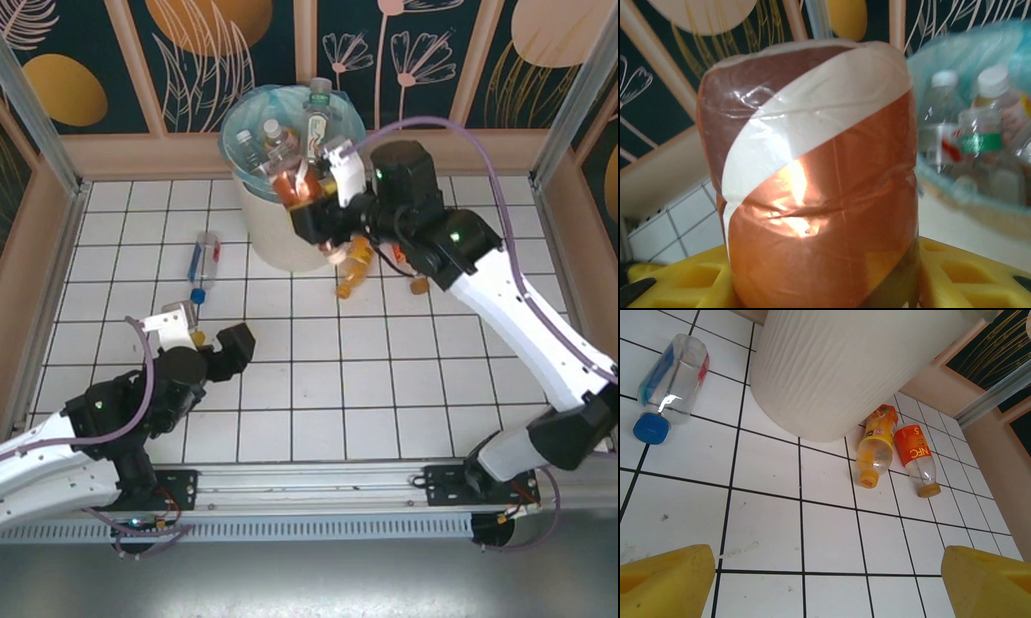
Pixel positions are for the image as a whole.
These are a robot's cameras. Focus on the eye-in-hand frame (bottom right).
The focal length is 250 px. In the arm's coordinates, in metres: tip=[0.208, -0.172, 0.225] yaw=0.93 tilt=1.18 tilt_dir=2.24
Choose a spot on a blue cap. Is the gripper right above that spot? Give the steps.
Blue cap: pixel (652, 429)
Going straight down, the gripper lands at: (706, 615)
Error right in the picture ≈ -0.108 m
Error up in the picture ≈ 0.163 m
Picture right, in the arm's axes = (cos(yaw), sin(yaw)) = (cos(0.93), sin(0.93)) = (0.598, 0.802)
Picture up, in the arm's axes = (-sin(yaw), cos(yaw)) = (-0.802, 0.598)
Move = error right · picture right + error up · picture up = -0.108 · (0.598, 0.802) + 0.163 · (-0.802, 0.598) = (-0.195, 0.011) m
Goal = tip + move = (0.208, -0.172) + (-0.195, 0.011) = (0.013, -0.161) m
Distance to move = √((-0.195)² + 0.011²) = 0.195 m
Lined up (within 0.02 m)? 0.195 ≥ 0.02, so no
